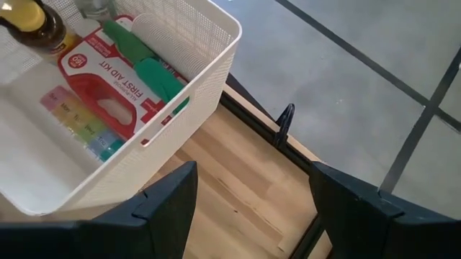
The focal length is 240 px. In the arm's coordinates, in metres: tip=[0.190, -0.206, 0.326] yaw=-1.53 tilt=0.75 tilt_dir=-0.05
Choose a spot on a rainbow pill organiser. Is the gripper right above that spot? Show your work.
Rainbow pill organiser: pixel (101, 140)
Spot straight below the gripper: (227, 209)
Offset right in the image: about -0.230 m
Offset up in the image: about 0.115 m
Image right, in the arm's axes = (cos(yaw), sin(yaw)) = (cos(-1.53), sin(-1.53)) = (0.041, -0.999)
Image up, in the arm's axes = (-sin(yaw), cos(yaw)) = (0.999, 0.041)
Move = offset right * image right + offset up * image up = -0.230 * (0.041, -0.999) + 0.115 * (0.999, 0.041) = (0.105, 0.234) m
Target = tip + move = (0.190, -0.206) + (0.105, 0.234) = (0.295, 0.028) m
Distance to move = sqrt(0.105^2 + 0.234^2) = 0.256 m
Lined up (within 0.02 m)? 0.256 >= 0.02, so no
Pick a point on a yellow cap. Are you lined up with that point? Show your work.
Yellow cap: pixel (21, 11)
Spot straight below the gripper: (227, 209)
Offset right in the image: about -0.310 m
Offset up in the image: about 0.259 m
Image right, in the arm's axes = (cos(yaw), sin(yaw)) = (cos(-1.53), sin(-1.53)) = (0.041, -0.999)
Image up, in the arm's axes = (-sin(yaw), cos(yaw)) = (0.999, 0.041)
Move = offset right * image right + offset up * image up = -0.310 * (0.041, -0.999) + 0.259 * (0.999, 0.041) = (0.246, 0.320) m
Target = tip + move = (0.190, -0.206) + (0.246, 0.320) = (0.436, 0.114) m
Distance to move = sqrt(0.246^2 + 0.320^2) = 0.404 m
Lined up (within 0.02 m)? 0.404 >= 0.02, so no
